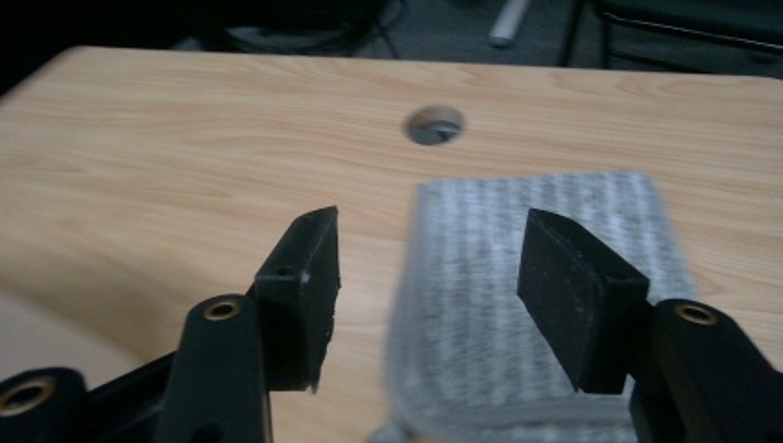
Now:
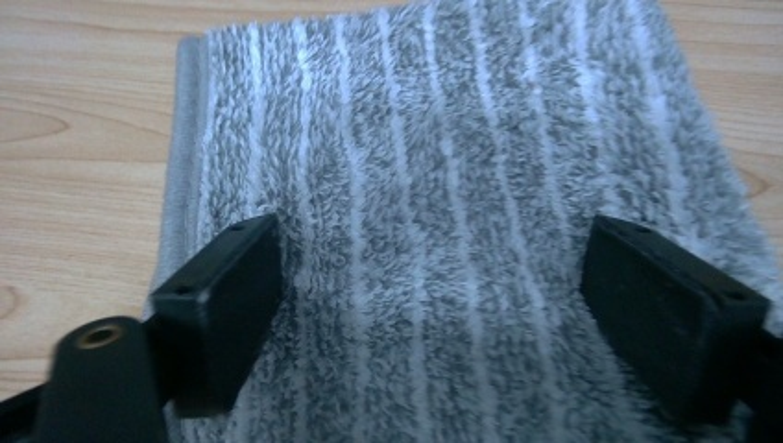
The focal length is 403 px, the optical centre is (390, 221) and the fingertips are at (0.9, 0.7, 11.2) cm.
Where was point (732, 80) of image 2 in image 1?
[707, 230]
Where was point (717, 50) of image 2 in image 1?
[701, 212]
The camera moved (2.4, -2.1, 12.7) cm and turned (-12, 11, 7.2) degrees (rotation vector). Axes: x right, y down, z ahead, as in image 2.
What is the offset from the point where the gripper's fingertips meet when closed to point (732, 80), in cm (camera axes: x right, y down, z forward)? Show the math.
In image 1: (707, 230)
Lens distortion: small
Corrected for the turn = (707, 230) rotated by (12, -11, -7.2) degrees = (597, 117)
Shift in x = 597 - 732 = -135 px
Pixels from centre = 597 - 390 = 207 px
Depth = (focal length * move right - pixels from centre * move ahead) / shift = (403 * 2.4 - 207 * 12.7) / (-135) = (967.2 - 2628.9) / (-135) = -1661.7 / (-135) = 12.3 cm
Right of the camera = (x - centre x) * depth / focal length = (732 - 390) * 12.3 / 403 = 10.4 cm
Down from the camera = (y - centre y) * depth / focal length = (80 - 221) * 12.3 / 403 = -4.3 cm
Offset = (right, down, depth) - fingertips = (10.4, -4.3, 12.3) - (0.9, 0.7, 11.2) = (9.5, -5.0, 1.1) cm
Between the fingers? no
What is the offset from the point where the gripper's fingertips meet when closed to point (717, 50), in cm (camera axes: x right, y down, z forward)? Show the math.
In image 1: (701, 212)
Lens distortion: small
Corrected for the turn = (701, 212) rotated by (12, -11, -7.2) degrees = (592, 100)
Shift in x = 592 - 717 = -125 px
Pixels from centre = 592 - 390 = 202 px
Depth = (focal length * move right - pixels from centre * move ahead) / shift = (403 * 2.4 - 202 * 12.7) / (-125) = (967.2 - 2565.4) / (-125) = -1598.2 / (-125) = 12.8 cm
Right of the camera = (x - centre x) * depth / focal length = (717 - 390) * 12.8 / 403 = 10.4 cm
Down from the camera = (y - centre y) * depth / focal length = (50 - 221) * 12.8 / 403 = -5.4 cm
Offset = (right, down, depth) - fingertips = (10.4, -5.4, 12.8) - (0.9, 0.7, 11.2) = (9.5, -6.1, 1.6) cm
Between the fingers? no
